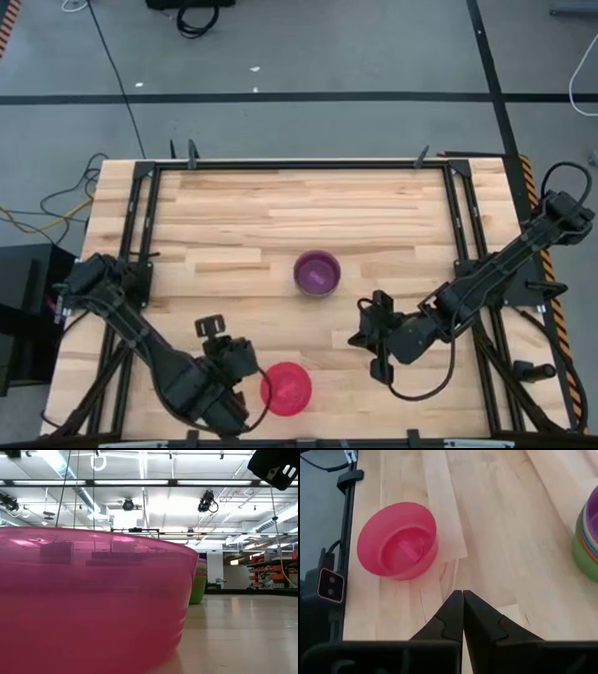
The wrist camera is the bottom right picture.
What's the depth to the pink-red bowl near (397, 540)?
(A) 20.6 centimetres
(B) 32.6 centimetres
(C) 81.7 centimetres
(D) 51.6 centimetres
(B)
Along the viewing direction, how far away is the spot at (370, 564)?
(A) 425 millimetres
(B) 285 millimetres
(B)
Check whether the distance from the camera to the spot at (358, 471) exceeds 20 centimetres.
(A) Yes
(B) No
(A)
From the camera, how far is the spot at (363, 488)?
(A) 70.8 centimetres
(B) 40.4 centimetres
(B)
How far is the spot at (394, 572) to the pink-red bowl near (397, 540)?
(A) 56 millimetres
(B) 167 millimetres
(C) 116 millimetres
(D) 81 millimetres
(A)
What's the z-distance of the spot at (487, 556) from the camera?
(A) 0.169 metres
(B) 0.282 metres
(B)
